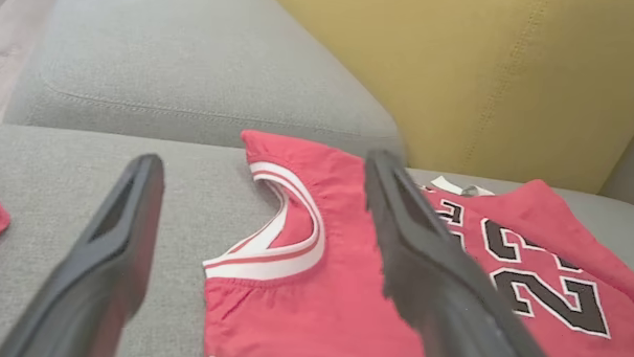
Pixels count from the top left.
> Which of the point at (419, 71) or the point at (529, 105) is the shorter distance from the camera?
The point at (529, 105)
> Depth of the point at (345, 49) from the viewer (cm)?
109.1 centimeters
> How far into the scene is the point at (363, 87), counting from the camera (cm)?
92.4 centimeters
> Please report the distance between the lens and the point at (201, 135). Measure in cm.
63.9 centimeters
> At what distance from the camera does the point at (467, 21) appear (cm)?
75.7 centimeters
